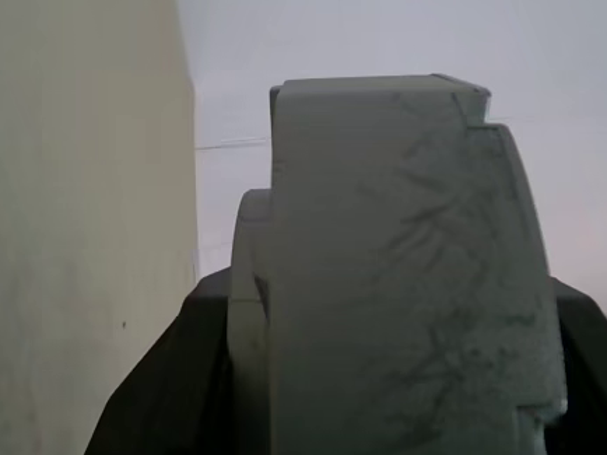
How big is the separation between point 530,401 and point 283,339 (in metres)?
0.027

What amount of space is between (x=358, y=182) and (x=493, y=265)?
0.019m

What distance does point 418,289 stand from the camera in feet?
0.206

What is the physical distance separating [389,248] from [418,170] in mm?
12

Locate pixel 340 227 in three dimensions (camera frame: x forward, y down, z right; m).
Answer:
(0.065, 0.000, 0.004)

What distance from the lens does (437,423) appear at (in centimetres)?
5.8

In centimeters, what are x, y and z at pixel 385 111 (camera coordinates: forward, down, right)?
(7.4, -1.6, 1.1)

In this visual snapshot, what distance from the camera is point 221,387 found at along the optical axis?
0.219 ft

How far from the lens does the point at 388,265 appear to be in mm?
64

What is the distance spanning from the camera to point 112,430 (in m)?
0.061

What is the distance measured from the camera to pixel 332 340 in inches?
2.38

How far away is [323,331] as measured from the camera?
0.060 metres

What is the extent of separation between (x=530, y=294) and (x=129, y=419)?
0.047m

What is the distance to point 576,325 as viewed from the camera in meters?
0.070

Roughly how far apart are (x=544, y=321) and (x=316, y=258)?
0.086 ft

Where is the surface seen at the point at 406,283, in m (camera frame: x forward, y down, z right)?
(0.063, 0.006, 0.012)

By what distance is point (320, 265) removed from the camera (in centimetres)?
6.3

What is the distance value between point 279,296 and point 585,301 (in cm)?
4.5
